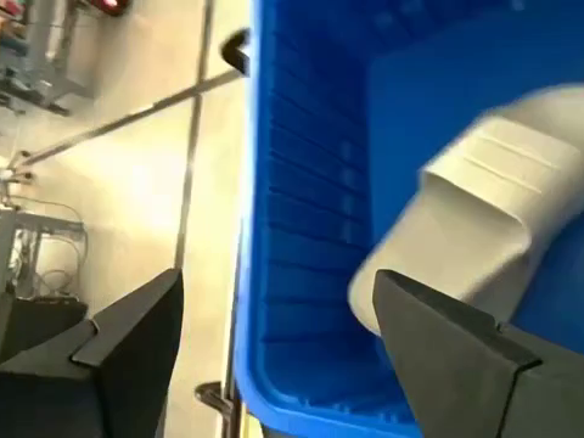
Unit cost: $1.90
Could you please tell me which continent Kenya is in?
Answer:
Kenya is in Africa.
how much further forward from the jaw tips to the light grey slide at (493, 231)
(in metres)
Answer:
0.191
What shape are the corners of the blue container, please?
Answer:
Rounded
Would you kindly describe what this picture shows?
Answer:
Two dark gripper fingers reach over a blue plastic bin holding a pale, slide-like sandal, with a light floor and some blurry equipment to the left.
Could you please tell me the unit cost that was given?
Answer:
$1.90
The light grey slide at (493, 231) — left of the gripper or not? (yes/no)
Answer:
No
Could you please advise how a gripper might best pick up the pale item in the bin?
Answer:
Grip it gently by the raised band across its top and lift it clear of the bin walls.
